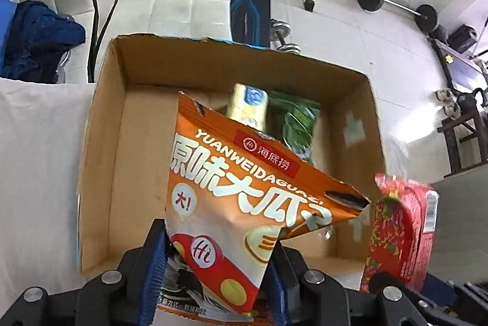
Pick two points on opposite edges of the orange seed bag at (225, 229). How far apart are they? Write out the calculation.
Actual size ≈ 5.8 cm
Opposite edges: (197, 278), (278, 142)
Size in the image = sqrt((278 - 197)^2 + (278 - 142)^2) = 158 px
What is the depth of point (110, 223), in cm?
30.6
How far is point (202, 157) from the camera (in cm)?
9.8
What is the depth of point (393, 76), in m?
1.441
